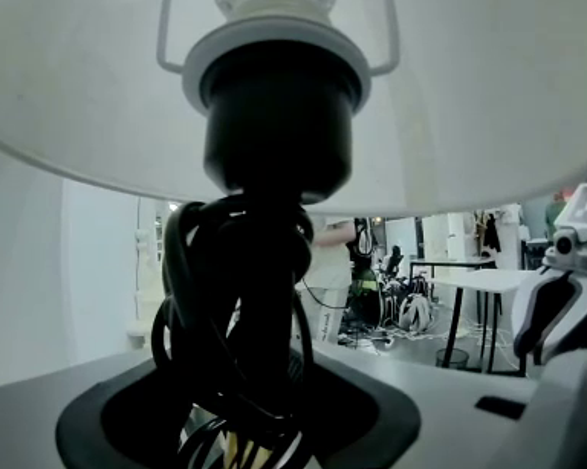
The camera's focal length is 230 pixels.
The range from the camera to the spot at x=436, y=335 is 249.6 cm.
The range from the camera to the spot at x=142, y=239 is 97.4 cm.
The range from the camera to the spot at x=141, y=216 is 99.8 cm.
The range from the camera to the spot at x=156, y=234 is 106.3 cm.
